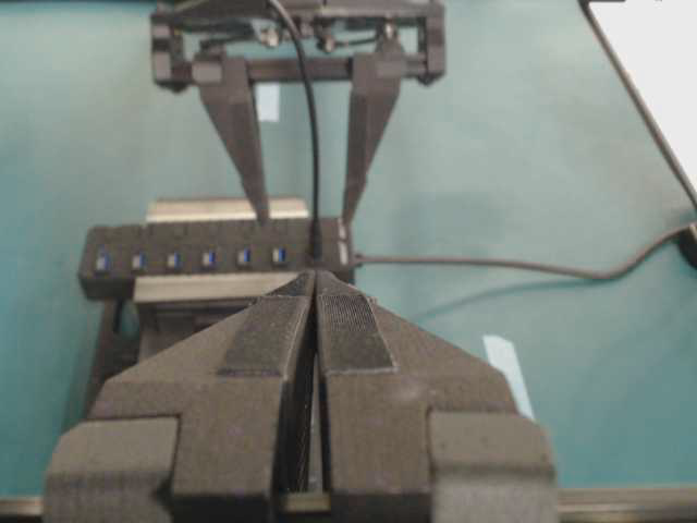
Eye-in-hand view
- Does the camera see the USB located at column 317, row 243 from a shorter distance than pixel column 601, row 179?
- Yep
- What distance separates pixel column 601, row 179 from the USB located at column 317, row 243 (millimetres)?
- About 261 millimetres apart.
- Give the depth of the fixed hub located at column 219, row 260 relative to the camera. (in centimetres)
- Looks like 41.4 centimetres.
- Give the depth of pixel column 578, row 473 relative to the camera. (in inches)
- Depth: 15.0 inches.
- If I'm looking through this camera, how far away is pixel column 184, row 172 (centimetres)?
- About 53.9 centimetres from the camera.
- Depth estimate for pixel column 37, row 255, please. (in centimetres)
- Maybe 47.9 centimetres.
